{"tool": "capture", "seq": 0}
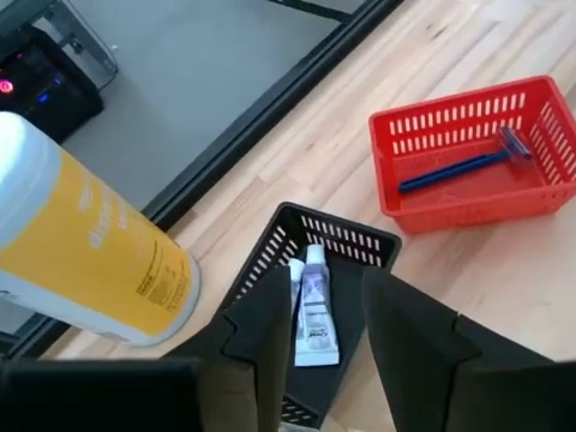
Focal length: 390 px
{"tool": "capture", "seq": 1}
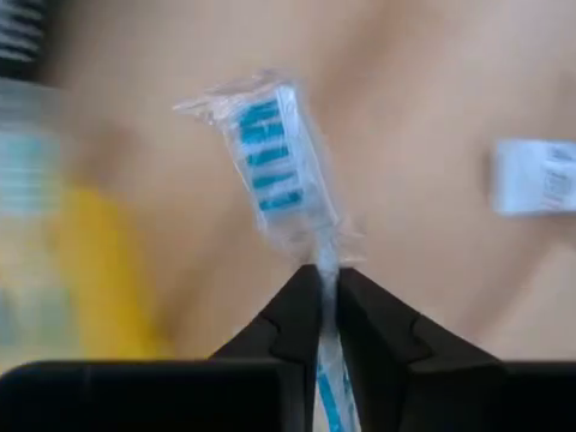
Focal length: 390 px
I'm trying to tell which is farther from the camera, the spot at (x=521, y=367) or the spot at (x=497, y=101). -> The spot at (x=497, y=101).
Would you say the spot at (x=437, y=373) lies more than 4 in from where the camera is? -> Nope.
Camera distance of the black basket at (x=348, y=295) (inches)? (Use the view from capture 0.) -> 13.2 in.
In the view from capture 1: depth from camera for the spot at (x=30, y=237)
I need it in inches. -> 6.0 in.
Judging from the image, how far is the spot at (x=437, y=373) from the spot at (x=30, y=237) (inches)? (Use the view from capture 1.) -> 6.3 in.
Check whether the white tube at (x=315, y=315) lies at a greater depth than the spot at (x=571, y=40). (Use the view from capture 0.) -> Nope.
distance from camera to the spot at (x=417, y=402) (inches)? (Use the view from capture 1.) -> 2.1 in.
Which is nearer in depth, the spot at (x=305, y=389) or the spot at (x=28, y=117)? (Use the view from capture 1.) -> The spot at (x=305, y=389).
